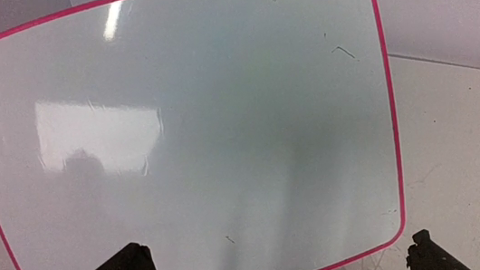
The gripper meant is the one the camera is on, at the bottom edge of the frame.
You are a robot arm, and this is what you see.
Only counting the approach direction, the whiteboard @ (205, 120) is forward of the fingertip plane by 155 mm.
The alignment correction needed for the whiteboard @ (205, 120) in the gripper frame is 61 mm left and 32 mm down.
